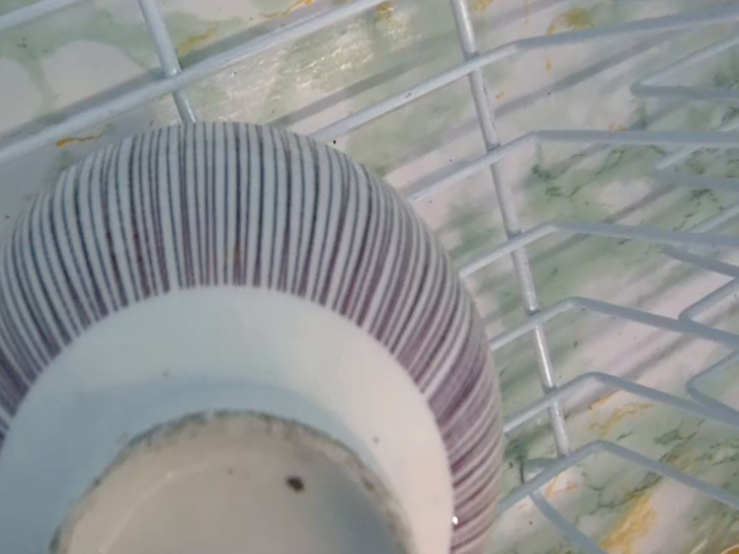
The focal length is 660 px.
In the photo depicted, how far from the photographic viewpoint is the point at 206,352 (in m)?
0.091

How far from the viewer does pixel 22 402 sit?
9.0cm

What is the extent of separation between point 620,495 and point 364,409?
0.736 ft

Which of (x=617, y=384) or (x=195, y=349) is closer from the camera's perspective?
(x=195, y=349)

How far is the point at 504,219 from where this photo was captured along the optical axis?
0.785 ft

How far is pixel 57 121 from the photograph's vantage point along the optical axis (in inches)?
6.31

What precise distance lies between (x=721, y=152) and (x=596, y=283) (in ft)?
0.231

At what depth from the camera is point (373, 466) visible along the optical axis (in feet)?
0.321

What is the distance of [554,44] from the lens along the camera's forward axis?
0.232 m

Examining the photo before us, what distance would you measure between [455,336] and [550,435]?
0.166 m

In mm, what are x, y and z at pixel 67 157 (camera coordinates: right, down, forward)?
(-80, -30, 163)

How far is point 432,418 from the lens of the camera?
109mm

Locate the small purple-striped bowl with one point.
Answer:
[223,254]

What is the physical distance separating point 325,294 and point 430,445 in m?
0.027

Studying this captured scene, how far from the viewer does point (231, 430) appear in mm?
83

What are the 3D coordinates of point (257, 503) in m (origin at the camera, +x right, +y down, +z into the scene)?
(-0.015, 0.027, 0.086)
